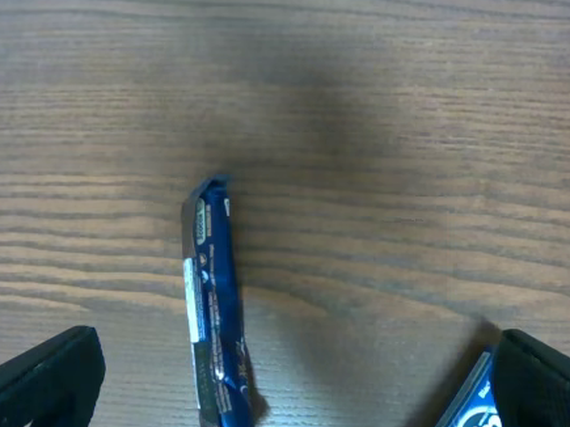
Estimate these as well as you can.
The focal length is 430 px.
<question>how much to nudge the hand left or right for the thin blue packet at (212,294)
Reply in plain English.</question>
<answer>I'd say 0.039 metres left.</answer>
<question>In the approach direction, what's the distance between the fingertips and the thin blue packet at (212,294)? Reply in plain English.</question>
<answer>0.100 metres along the approach axis.</answer>
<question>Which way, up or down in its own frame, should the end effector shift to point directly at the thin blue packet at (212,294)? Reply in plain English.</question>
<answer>It's down in the gripper's frame.</answer>
